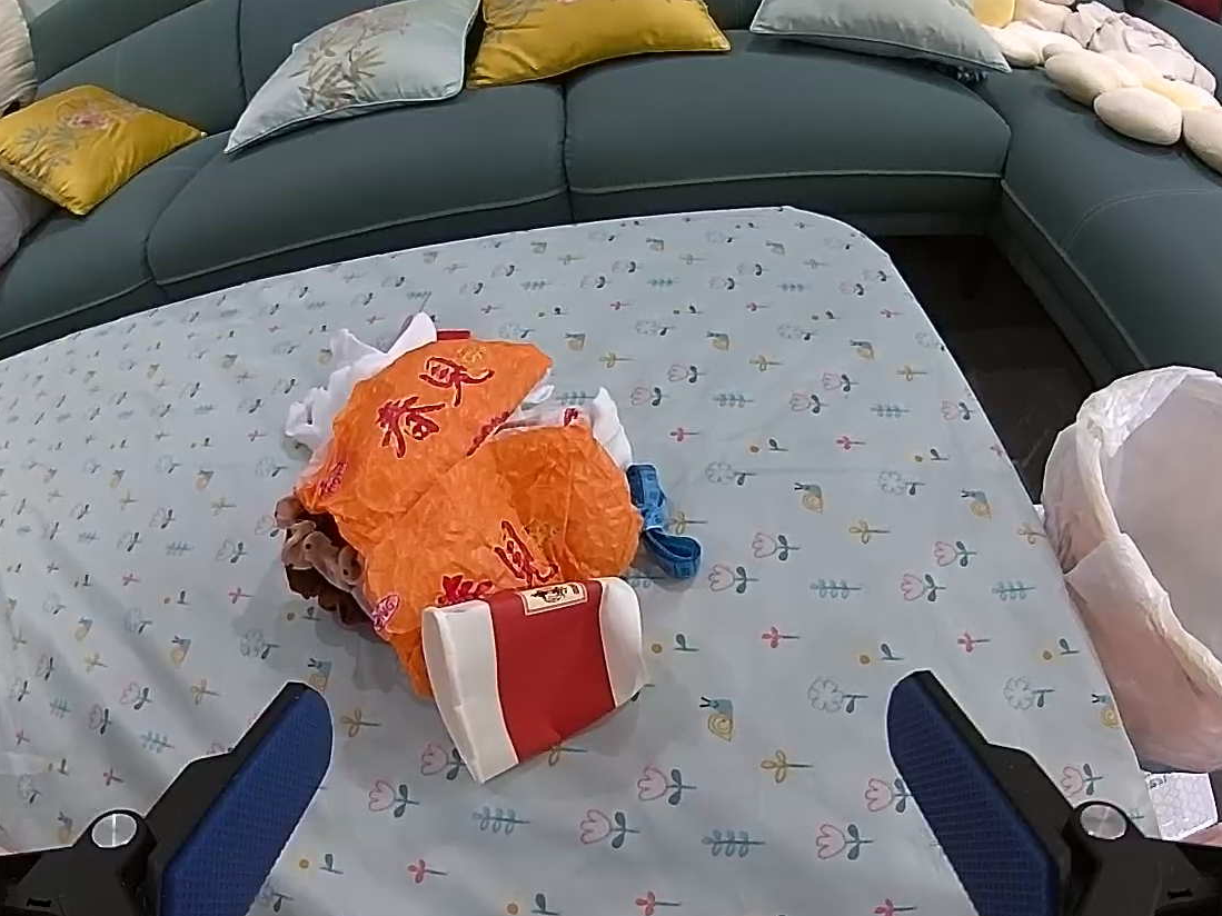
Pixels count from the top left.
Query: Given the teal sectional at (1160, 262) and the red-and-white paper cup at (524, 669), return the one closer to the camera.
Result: red-and-white paper cup
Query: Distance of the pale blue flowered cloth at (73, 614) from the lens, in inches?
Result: 14
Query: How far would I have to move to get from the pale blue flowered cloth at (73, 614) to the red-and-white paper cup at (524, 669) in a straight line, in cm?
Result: 33
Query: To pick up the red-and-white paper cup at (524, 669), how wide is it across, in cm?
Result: 9
